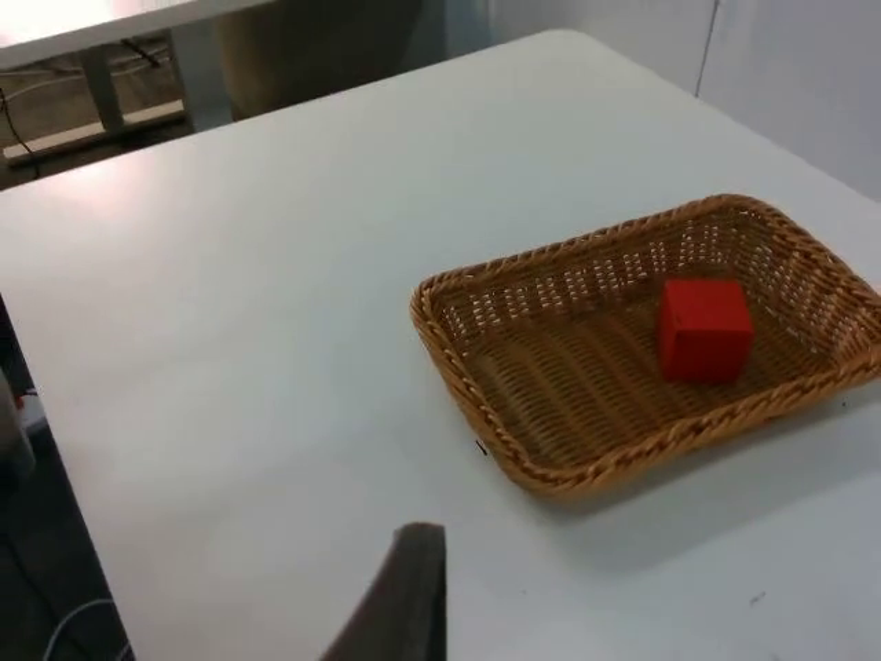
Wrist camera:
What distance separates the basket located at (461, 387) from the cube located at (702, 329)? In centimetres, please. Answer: Looks like 15.9 centimetres.
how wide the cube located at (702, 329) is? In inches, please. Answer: I'd estimate 2.4 inches.
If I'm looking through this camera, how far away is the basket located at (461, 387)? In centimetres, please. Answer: Close to 50.4 centimetres.
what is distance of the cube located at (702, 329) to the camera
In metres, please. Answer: It's about 0.531 metres away.
